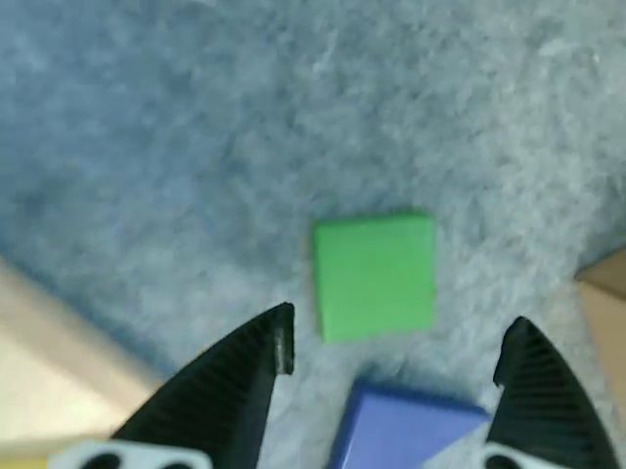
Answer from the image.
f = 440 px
1. camera to the surface at (315, 97) distance pls
Close to 12.3 centimetres.
2. Point to the green square, then give the depth in centimetres.
(374, 277), 13.0 centimetres
